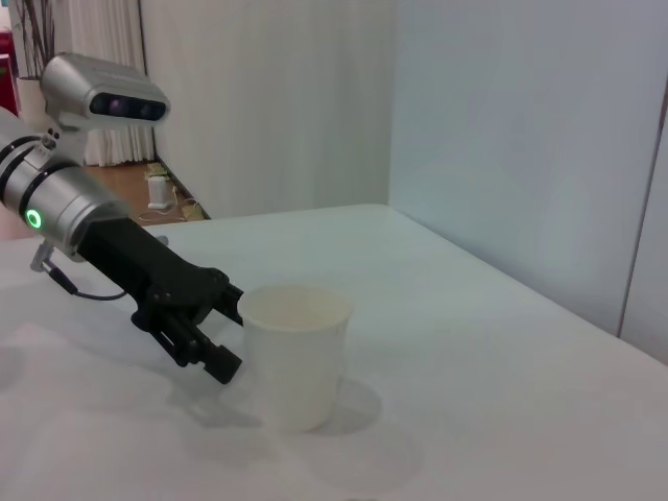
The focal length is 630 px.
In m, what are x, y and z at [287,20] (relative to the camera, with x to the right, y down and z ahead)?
(-0.115, -0.501, 1.371)

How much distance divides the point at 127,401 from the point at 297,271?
0.248 metres

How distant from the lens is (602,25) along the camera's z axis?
0.520 meters

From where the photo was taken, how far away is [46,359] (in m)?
0.468

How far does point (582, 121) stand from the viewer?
549 mm

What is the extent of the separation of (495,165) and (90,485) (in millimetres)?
475

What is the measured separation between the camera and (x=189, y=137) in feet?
7.402

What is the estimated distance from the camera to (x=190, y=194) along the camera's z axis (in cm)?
238.7

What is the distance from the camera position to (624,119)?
51.3 cm

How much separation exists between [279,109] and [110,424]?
1161 millimetres

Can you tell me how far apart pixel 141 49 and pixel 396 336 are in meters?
2.661

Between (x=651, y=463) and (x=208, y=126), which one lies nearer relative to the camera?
(x=651, y=463)

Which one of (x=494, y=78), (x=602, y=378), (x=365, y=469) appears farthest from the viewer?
(x=494, y=78)

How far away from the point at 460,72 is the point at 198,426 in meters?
0.464

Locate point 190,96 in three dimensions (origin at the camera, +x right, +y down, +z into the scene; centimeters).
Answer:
(-51.5, -53.4, 217.5)

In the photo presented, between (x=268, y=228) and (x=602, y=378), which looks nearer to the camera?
(x=602, y=378)

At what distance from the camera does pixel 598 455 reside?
39.6 cm

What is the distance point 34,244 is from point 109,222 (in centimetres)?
28.9

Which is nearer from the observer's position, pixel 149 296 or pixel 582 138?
pixel 149 296

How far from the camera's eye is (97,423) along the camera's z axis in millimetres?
403

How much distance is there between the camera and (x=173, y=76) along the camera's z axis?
7.676 ft

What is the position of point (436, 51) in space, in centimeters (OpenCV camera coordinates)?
(10.7, -22.4, 71.0)

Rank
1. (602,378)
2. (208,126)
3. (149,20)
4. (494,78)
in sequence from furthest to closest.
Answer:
(149,20) > (208,126) > (494,78) > (602,378)
